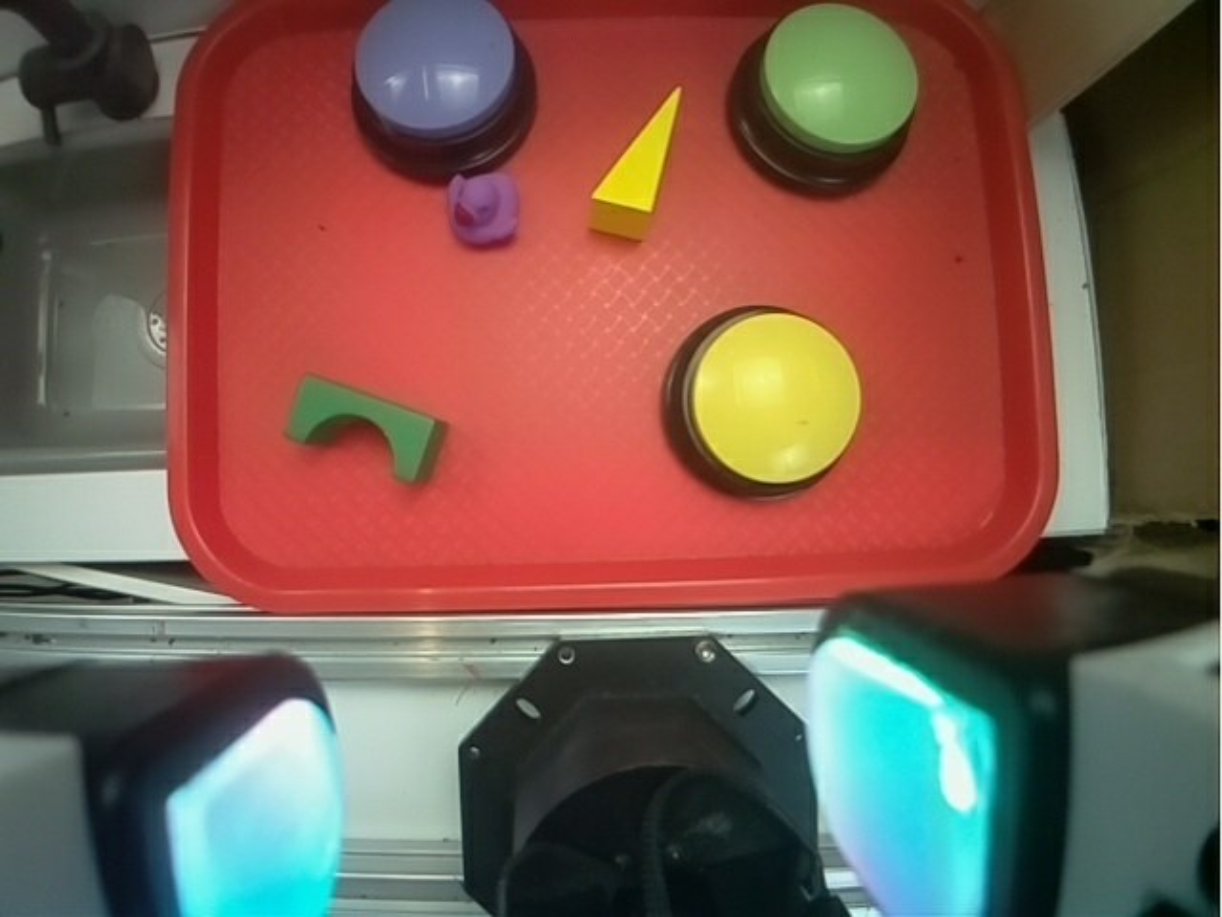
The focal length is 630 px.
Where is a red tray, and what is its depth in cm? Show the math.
Location: (573, 516)
Opposite edges: (168, 306), (1045, 306)
Apparent size = 1045 − 168 = 877 px
Physical size ≈ 40.5 cm
Depth = focal length × physical size / apparent size = 630 × 40.5 / 877 = 29.1 cm
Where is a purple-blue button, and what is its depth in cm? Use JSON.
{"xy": [440, 79], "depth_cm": 25.9}
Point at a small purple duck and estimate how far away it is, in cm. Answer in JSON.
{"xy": [485, 209], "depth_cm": 26.9}
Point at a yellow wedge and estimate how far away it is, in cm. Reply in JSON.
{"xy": [638, 169], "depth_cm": 26.2}
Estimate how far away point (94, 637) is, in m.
0.28
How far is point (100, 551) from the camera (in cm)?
29.4
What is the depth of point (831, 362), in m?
0.26
